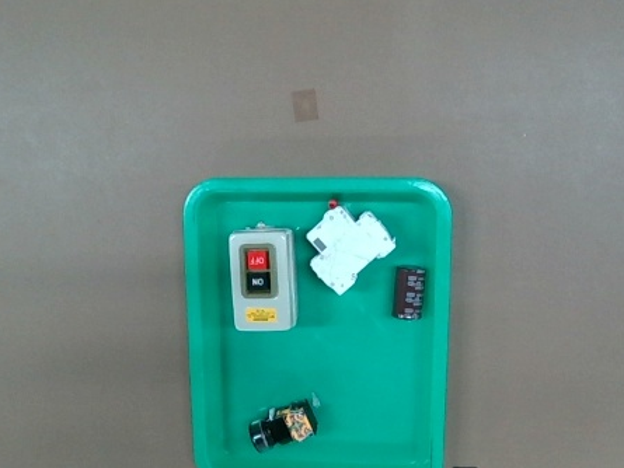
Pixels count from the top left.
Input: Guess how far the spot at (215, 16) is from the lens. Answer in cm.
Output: 54.8 cm
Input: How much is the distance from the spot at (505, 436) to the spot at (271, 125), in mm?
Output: 402 mm
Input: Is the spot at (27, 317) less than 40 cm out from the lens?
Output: No
